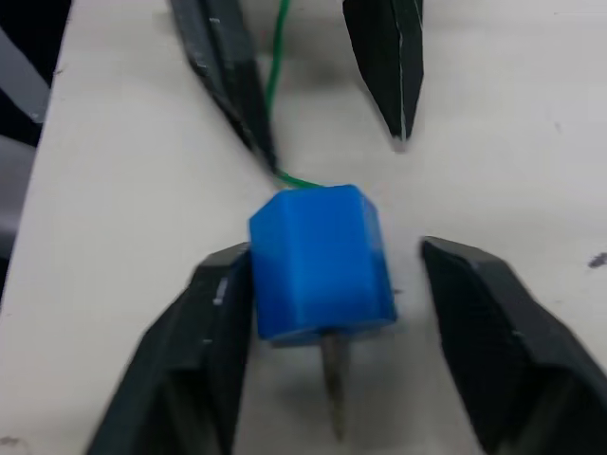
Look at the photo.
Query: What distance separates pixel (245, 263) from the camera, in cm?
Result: 8.7 cm, roughly.
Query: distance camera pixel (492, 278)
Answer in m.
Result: Looks like 0.073 m.
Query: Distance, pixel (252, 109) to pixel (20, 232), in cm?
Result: That's roughly 7.3 cm.
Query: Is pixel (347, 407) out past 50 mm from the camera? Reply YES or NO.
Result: YES
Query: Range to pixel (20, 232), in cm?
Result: Around 10.2 cm.
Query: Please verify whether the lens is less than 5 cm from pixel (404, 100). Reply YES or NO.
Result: NO
